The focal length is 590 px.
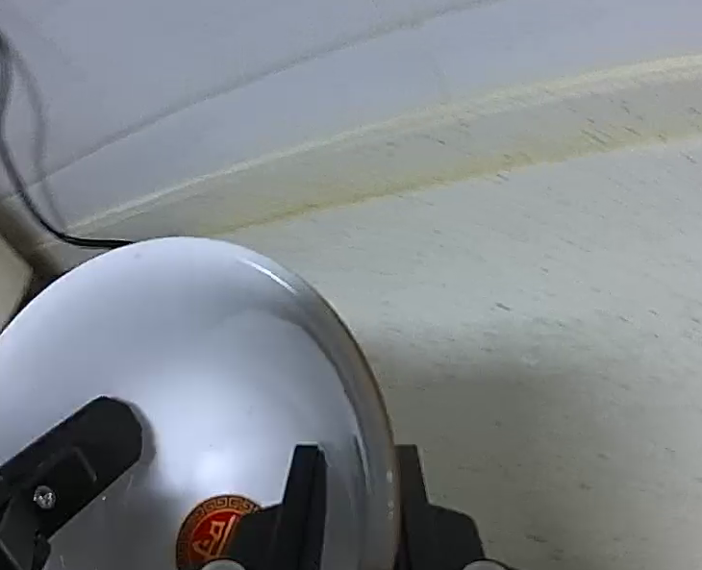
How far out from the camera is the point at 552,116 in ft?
0.99

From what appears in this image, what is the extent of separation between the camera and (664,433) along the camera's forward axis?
0.592 feet

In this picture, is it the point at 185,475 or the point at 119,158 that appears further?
the point at 119,158

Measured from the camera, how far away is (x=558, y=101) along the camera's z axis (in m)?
0.30

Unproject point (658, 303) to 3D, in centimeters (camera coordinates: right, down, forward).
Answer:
(12.6, 0.6, 22.0)

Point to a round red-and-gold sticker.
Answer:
[213, 532]

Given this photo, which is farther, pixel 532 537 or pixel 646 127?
pixel 646 127

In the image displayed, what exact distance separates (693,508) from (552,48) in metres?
0.24

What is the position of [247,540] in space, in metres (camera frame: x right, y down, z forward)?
(-0.017, 0.042, 0.090)

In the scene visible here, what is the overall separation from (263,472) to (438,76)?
0.24 metres

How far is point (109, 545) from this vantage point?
163 mm

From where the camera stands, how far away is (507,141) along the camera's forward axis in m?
0.32

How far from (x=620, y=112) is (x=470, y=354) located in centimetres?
16.2

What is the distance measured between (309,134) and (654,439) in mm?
270

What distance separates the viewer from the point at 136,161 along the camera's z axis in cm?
41.3

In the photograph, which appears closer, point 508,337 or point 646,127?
point 508,337

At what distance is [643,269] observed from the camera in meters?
0.24

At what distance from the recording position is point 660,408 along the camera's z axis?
18.8 cm
